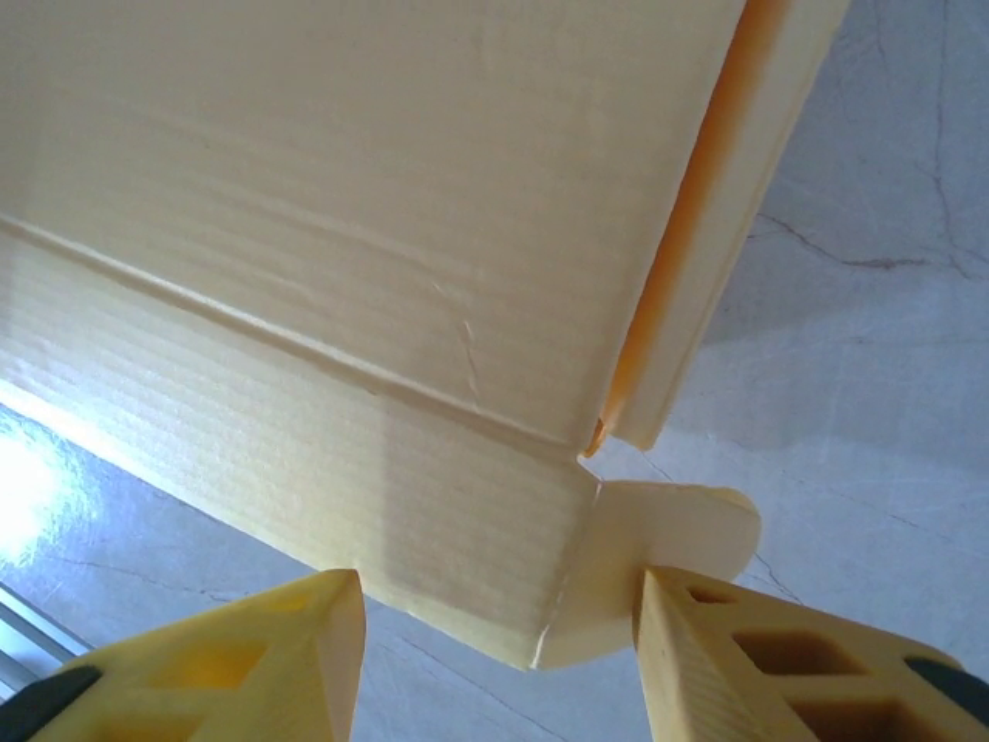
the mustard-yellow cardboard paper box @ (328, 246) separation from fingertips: 2.3 inches
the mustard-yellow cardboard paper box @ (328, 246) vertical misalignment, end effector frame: 2.0 inches up
